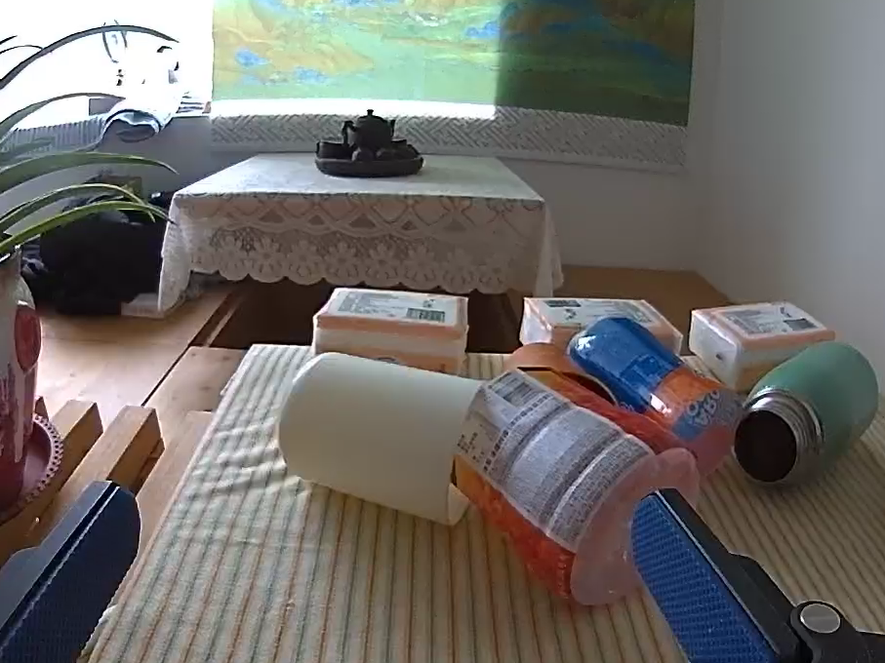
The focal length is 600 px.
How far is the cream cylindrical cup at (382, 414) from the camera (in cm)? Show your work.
Physical size ≈ 6.9 cm
Edges: (366, 499), (392, 363)
Size in the image = sqrt((392 - 366)^2 + (499 - 363)^2) = 138 px
Distance = focal length * physical size / size in the image = 600 * 6.9 / 138 = 30.0 cm
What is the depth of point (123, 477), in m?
0.367
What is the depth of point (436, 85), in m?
1.651
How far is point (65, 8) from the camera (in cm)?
205.5
